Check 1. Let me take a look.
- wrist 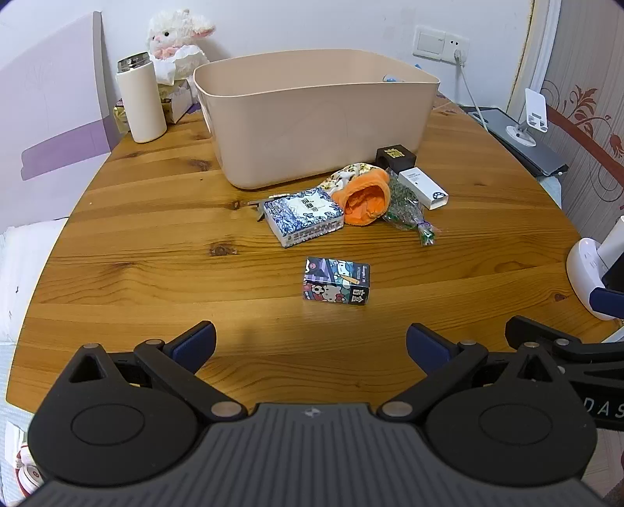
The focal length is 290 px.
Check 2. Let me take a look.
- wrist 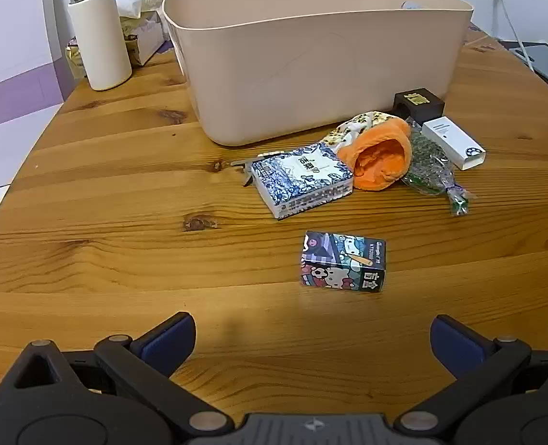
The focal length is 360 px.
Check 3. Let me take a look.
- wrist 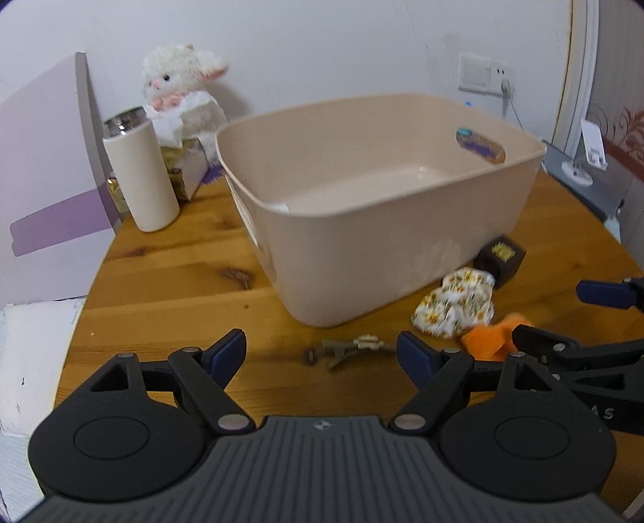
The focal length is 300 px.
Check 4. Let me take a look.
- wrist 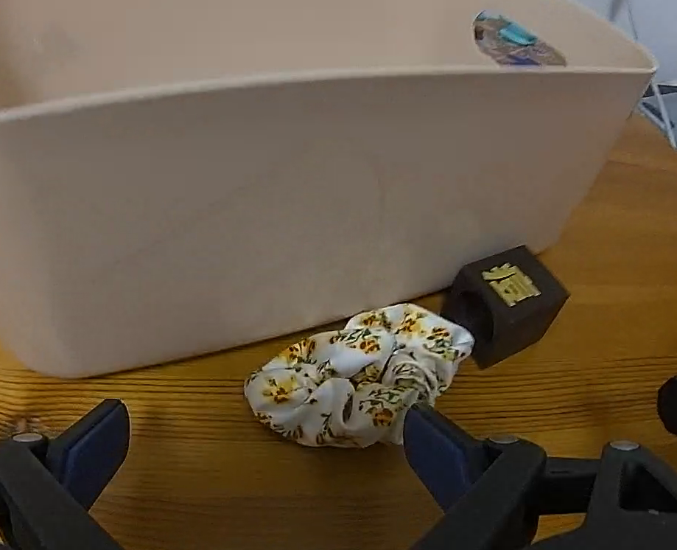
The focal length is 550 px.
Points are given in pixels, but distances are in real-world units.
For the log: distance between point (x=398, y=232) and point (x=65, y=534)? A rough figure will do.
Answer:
0.14 m
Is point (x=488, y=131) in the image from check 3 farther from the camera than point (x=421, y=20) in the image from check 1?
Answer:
No
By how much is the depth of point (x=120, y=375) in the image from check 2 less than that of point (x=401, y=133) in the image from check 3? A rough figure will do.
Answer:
0.29 m
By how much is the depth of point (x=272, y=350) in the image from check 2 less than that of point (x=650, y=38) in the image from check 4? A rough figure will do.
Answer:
0.44 m
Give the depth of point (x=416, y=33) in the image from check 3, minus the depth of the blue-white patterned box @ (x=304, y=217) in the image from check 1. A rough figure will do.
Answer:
0.20 m
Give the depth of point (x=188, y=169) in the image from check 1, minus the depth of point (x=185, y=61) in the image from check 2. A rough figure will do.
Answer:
0.09 m
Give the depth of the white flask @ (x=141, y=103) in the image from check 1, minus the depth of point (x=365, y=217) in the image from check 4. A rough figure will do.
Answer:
0.19 m
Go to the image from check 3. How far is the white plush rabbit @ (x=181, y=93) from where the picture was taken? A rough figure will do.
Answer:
0.39 m
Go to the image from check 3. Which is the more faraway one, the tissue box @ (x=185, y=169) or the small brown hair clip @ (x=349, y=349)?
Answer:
The tissue box
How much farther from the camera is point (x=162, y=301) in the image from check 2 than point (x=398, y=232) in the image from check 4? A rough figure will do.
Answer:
0.04 m
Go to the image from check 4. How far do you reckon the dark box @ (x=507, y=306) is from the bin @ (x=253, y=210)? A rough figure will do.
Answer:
0.11 m
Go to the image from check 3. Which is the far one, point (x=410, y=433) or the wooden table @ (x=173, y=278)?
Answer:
The wooden table @ (x=173, y=278)
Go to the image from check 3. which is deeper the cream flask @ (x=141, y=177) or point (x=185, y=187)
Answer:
Point (x=185, y=187)
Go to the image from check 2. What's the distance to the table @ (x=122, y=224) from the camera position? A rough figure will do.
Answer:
0.27 m
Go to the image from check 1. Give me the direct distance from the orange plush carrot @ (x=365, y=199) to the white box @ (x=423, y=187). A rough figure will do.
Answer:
0.09 m
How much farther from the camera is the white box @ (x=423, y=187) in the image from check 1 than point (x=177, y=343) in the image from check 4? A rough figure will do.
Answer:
0.13 m
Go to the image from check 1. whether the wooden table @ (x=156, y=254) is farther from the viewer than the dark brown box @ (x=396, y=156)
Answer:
No
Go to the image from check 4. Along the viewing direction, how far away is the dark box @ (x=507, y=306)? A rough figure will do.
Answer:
0.21 m
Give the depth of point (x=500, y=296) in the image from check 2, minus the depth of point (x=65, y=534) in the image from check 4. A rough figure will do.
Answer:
0.14 m
